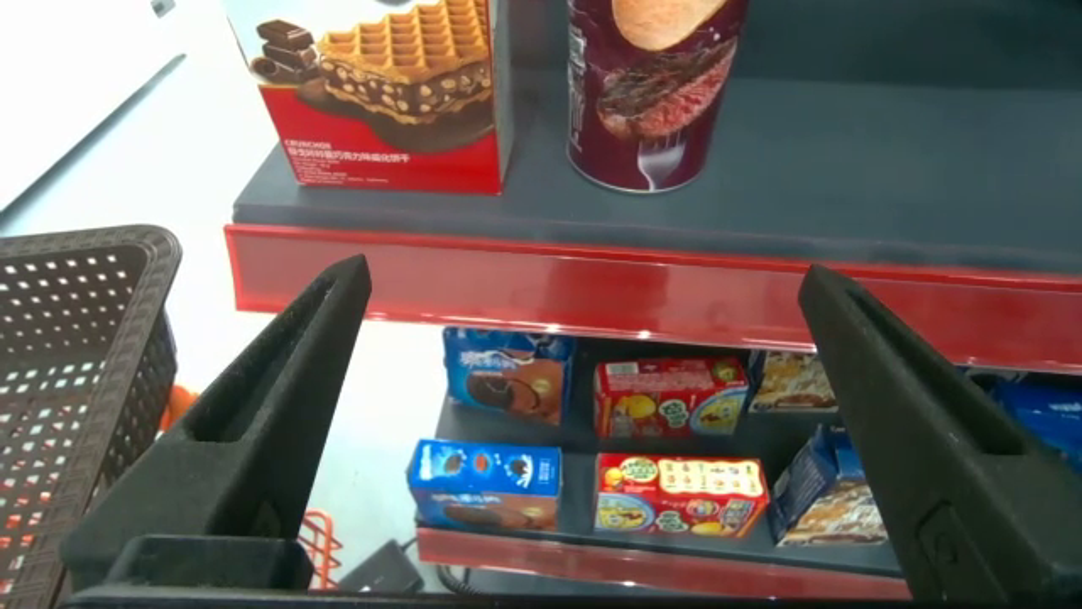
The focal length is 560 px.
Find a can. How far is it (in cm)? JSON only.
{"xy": [651, 53], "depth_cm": 19.7}
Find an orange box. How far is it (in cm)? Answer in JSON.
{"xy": [697, 496], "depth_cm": 46.8}
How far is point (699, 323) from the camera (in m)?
0.235
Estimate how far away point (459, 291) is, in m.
0.239
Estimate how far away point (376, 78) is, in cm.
20.8
